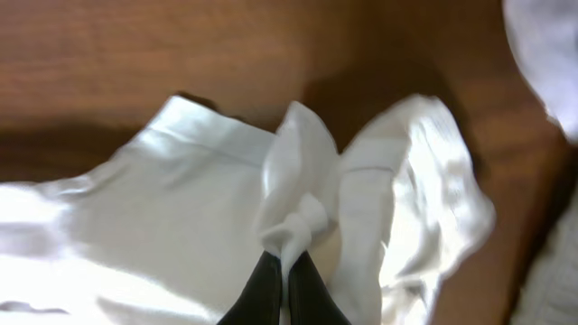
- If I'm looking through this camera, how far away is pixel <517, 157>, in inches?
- 6.2 inches
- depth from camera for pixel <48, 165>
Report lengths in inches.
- 7.9 inches
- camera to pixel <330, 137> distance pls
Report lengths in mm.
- 165 millimeters
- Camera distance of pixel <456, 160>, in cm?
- 14.8 centimeters
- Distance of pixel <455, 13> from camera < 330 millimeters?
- Yes
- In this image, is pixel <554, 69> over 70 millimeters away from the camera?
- Yes
